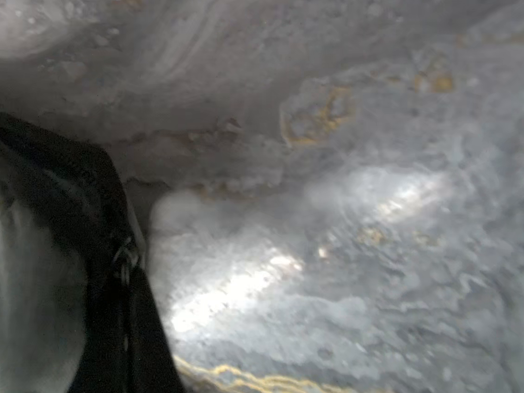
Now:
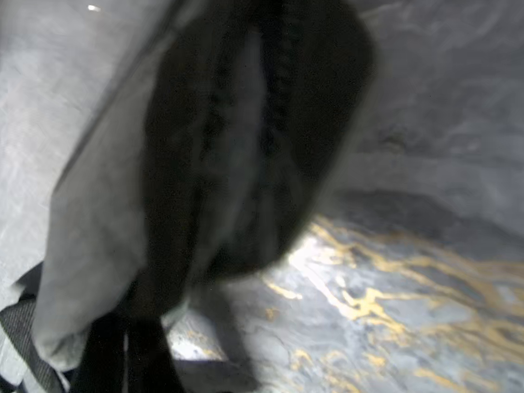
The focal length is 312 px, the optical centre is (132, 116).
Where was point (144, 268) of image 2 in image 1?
moved
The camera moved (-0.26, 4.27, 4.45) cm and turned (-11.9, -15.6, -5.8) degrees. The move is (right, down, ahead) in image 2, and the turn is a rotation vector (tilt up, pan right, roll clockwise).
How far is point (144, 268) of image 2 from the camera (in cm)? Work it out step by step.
Same point in image 1: it moved, so can't triangulate
Depth by eye ≈ 9.1 cm
